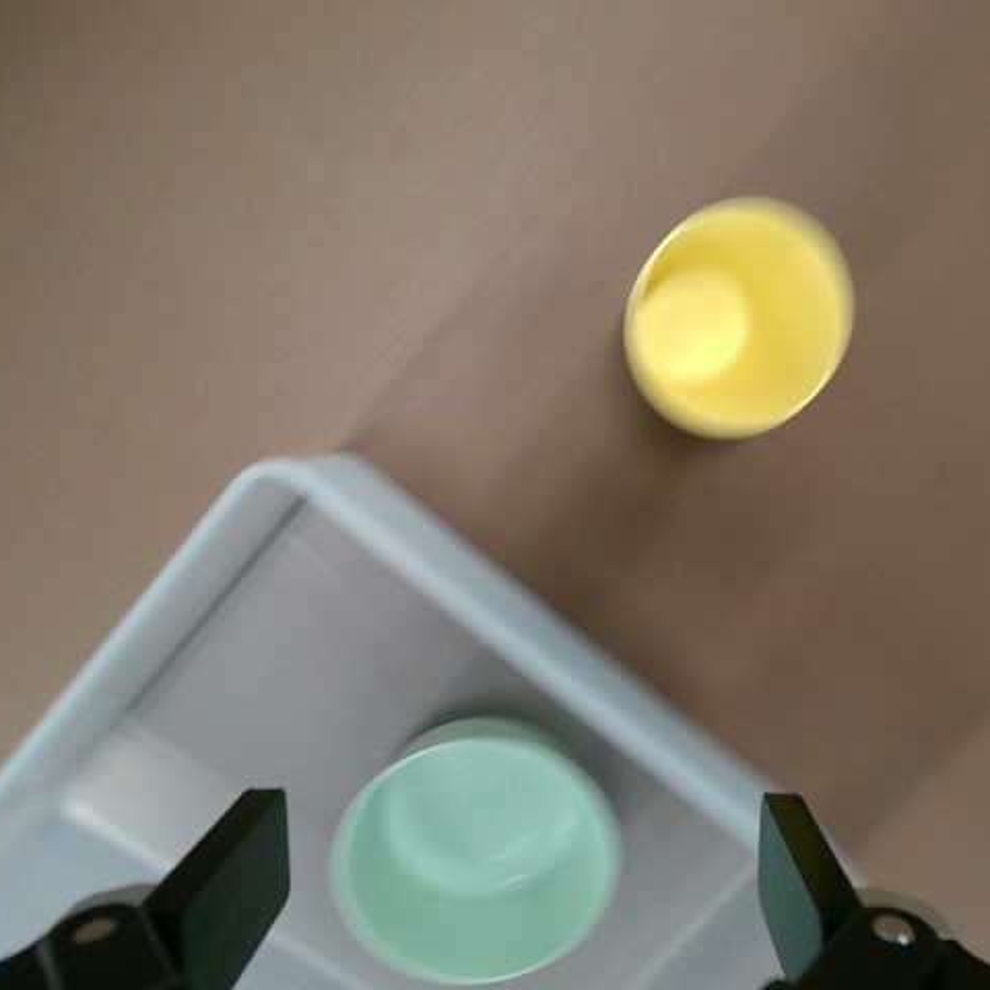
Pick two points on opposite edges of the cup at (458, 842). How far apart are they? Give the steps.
Actual size ≈ 11.6 cm
Opposite edges: (385, 769), (566, 950)
Size in pixels = √((566 - 385)² + (950 - 769)²) = 256 px
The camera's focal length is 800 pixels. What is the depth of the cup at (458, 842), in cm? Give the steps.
Depth = focal length × actual size / size in pixels = 800 × 11.6 / 256 = 36.2 cm
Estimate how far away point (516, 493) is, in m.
0.360
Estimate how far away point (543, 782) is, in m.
0.387
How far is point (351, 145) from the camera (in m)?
0.326
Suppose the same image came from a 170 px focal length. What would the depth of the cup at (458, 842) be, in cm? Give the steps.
Depth = focal length × actual size / size in pixels = 170 × 11.6 / 256 = 7.7 cm
